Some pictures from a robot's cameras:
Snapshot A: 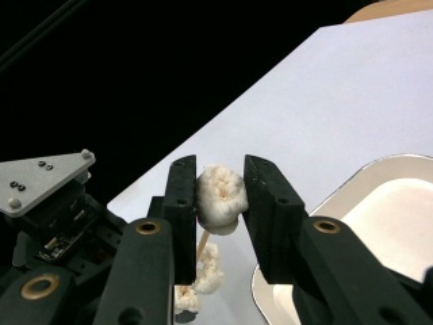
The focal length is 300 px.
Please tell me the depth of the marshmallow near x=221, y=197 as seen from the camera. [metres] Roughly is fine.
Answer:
0.09
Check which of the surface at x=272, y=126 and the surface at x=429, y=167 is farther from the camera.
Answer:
surface at x=272, y=126
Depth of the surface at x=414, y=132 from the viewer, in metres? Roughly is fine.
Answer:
0.25
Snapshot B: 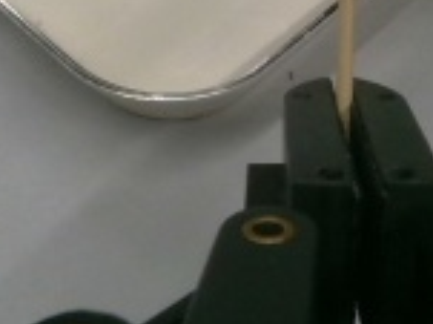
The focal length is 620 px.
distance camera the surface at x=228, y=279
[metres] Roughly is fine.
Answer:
0.06
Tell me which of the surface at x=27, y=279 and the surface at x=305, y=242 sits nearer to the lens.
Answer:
surface at x=305, y=242
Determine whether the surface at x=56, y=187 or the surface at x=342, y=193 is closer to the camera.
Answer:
surface at x=342, y=193
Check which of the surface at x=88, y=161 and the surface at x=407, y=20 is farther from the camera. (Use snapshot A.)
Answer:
surface at x=407, y=20
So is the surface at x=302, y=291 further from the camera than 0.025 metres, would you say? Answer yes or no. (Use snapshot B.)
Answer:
yes
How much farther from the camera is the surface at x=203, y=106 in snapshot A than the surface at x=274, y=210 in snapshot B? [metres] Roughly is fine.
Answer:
1.07
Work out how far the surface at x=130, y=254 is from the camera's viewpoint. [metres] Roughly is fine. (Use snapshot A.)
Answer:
0.06
